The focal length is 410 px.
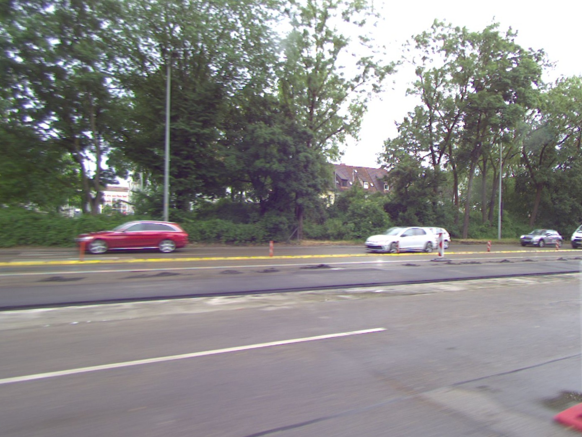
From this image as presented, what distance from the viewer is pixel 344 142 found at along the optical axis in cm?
4915

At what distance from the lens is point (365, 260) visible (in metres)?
16.3

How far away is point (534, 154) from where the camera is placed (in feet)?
144

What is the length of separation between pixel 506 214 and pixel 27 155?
4143 centimetres

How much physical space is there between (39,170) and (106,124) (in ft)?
12.8

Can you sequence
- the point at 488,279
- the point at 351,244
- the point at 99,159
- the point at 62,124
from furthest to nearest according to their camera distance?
1. the point at 351,244
2. the point at 99,159
3. the point at 62,124
4. the point at 488,279

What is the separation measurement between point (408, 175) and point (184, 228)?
18.2m

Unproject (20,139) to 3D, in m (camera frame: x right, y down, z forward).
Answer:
(-12.56, -3.53, 20.16)

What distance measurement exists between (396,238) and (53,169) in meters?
18.9

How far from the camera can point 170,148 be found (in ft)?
80.8

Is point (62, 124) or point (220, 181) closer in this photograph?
point (62, 124)

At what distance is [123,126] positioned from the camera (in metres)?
26.2

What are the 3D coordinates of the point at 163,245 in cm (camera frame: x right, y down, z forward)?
(-588, 123, 1958)

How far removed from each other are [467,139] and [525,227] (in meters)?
11.3

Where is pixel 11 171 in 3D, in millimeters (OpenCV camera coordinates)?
(-13864, -2226, 21602)

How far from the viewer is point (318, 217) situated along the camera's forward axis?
32.4 metres

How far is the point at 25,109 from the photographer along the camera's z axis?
20.4 m

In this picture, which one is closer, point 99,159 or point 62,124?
point 62,124

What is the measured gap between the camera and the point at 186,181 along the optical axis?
973 inches

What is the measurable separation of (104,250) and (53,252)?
6.08 feet

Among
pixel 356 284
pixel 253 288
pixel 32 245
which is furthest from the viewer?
pixel 32 245

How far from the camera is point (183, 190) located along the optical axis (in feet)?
82.5

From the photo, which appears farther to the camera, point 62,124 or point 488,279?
point 62,124
